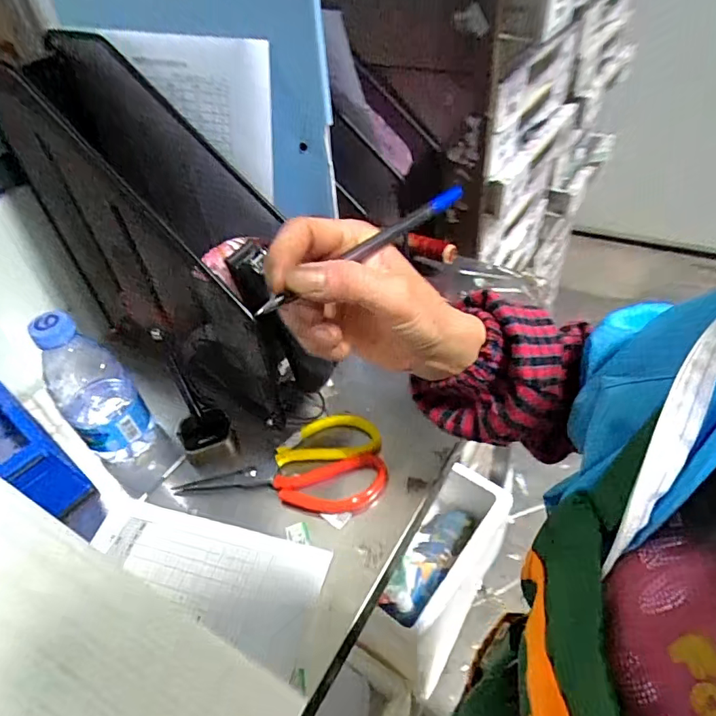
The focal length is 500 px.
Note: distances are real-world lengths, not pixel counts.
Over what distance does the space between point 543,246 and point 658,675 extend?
1130 millimetres

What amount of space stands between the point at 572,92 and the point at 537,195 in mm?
203

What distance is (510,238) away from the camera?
2.752ft

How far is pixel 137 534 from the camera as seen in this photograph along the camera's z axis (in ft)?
1.447

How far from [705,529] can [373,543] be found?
254 mm

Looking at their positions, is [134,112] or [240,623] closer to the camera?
[240,623]

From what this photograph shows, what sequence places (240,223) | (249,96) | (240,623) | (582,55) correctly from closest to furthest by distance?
1. (240,623)
2. (249,96)
3. (240,223)
4. (582,55)

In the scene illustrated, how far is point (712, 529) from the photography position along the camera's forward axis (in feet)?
0.715

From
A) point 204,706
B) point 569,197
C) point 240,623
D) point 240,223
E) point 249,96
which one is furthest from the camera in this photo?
point 569,197

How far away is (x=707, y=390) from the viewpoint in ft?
0.731

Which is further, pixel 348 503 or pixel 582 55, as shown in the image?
pixel 582 55

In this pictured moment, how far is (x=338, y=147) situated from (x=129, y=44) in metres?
0.228

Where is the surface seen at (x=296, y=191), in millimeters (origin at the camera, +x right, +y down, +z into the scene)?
(-64, -173, 521)

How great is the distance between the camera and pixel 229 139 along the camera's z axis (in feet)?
1.488

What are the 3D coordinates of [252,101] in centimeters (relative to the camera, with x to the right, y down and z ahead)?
(-9.1, -22.1, 43.1)

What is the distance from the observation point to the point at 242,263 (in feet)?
1.278

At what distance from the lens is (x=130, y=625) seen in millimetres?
304

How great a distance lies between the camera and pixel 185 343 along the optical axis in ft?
1.675

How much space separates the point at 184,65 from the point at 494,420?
1.269 ft

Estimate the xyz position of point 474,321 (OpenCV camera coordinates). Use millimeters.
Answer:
(76, -24, 328)

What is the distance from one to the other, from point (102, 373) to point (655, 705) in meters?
0.453

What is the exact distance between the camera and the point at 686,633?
20.5cm

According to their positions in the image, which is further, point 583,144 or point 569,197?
point 583,144
